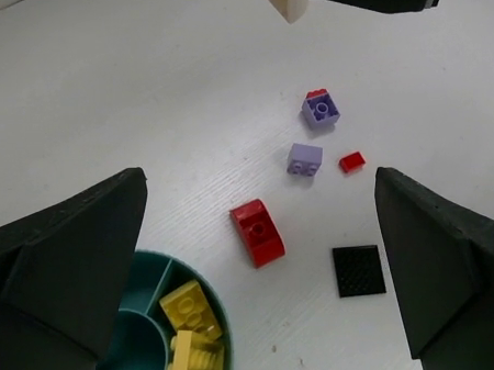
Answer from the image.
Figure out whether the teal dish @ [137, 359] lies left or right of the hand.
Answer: Left.
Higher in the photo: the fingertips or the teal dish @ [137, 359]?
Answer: The fingertips.
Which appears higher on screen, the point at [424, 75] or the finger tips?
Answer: The point at [424, 75].
